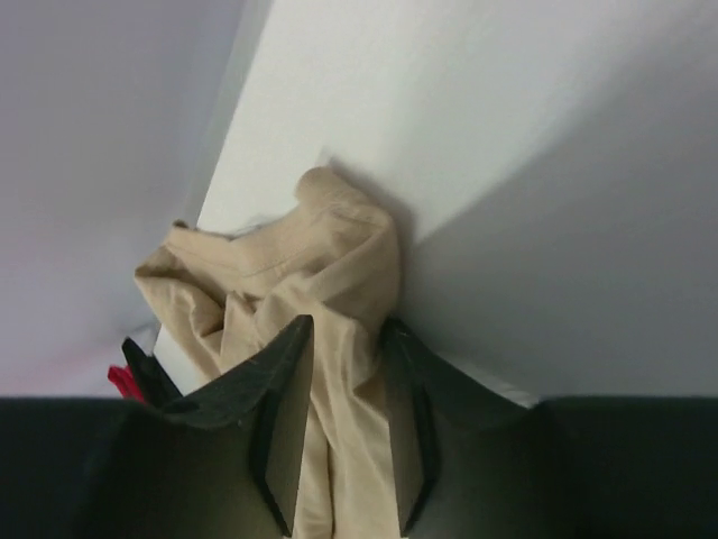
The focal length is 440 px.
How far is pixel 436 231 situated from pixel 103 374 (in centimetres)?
71.2

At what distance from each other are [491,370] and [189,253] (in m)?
0.198

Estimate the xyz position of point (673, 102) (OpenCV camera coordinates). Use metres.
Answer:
(0.049, -0.025, 0.067)

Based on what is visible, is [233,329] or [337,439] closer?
[337,439]

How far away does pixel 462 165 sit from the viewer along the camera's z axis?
0.341 ft

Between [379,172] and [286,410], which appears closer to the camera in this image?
[286,410]

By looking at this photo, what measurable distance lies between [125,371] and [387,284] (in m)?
0.587

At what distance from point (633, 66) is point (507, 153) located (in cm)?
2.8

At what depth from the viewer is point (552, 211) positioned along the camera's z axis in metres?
0.090

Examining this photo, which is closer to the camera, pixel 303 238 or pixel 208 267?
pixel 303 238

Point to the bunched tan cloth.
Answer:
(327, 264)

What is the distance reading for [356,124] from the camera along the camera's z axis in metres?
0.126

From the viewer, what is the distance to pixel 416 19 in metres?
0.098

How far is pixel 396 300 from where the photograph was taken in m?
0.143

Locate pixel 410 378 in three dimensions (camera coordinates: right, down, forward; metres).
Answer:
(0.011, 0.023, 0.091)

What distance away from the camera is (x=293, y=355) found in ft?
0.341

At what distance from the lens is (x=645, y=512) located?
2.9cm

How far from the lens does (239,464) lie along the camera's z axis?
53 millimetres
